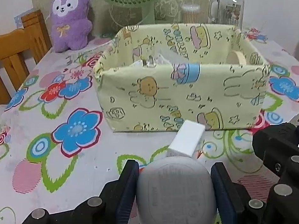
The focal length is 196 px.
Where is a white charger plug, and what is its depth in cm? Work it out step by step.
Pixel: (189, 142)
Opposite edges: (175, 136), (199, 145)
Size in pixels = √((199 - 175)² + (145 - 136)²) = 26 px
Actual size ≈ 2.7 cm
Distance = focal length × actual size / size in pixels = 196 × 2.7 / 26 = 20.4 cm
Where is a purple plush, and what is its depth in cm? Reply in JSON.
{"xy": [69, 17], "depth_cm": 44.3}
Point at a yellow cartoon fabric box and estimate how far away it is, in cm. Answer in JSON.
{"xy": [184, 90], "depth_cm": 20.6}
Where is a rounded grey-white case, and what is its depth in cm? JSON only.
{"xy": [176, 199], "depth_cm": 9.6}
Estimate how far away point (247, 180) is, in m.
0.20
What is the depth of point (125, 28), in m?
0.30
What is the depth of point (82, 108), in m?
0.30
